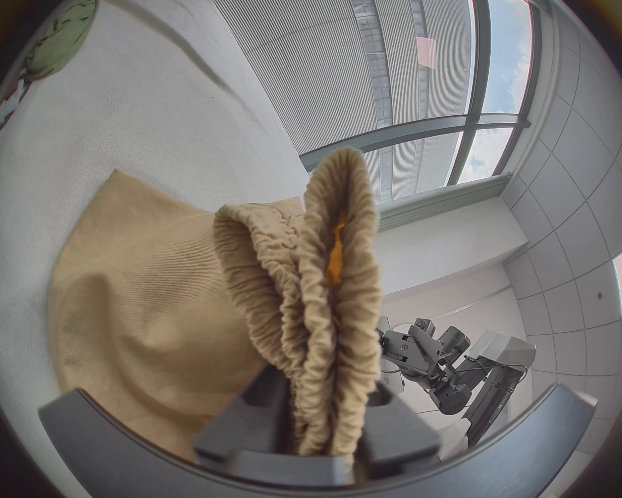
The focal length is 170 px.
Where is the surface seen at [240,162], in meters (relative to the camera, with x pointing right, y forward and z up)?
(-0.146, 0.323, 0.178)

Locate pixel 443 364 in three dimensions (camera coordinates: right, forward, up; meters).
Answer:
(0.238, 0.224, -0.206)

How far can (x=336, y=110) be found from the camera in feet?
3.298

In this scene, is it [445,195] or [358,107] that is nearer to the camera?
[358,107]

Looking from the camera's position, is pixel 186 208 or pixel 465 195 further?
pixel 465 195

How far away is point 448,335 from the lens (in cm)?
24.9

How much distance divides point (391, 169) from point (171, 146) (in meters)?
1.645

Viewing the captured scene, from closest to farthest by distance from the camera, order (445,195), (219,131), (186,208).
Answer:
(186,208) → (219,131) → (445,195)

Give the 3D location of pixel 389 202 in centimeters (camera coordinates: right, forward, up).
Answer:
(85.1, 175.7, 50.4)

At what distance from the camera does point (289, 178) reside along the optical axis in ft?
2.212

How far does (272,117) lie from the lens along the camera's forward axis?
71.0 centimetres

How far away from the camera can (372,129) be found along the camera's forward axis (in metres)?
1.156

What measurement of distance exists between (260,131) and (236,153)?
0.256 metres

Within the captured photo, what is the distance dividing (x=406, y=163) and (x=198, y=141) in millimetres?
1656

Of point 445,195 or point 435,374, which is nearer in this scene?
point 435,374

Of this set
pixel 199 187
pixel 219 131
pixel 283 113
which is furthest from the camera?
pixel 283 113

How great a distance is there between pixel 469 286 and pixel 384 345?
2883mm

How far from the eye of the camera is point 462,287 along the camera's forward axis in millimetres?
2036

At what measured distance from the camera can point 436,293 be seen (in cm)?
213.8

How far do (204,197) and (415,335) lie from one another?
32.2 cm

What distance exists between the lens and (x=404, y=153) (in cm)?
125.4

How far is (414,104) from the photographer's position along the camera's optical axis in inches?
37.54

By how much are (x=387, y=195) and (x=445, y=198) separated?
0.778m
